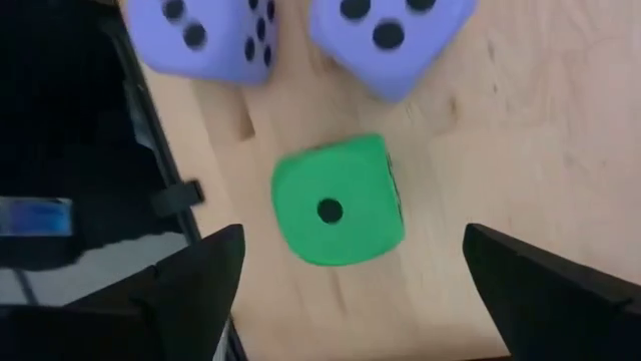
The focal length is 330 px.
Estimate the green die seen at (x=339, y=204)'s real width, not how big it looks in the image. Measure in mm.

approx. 78 millimetres

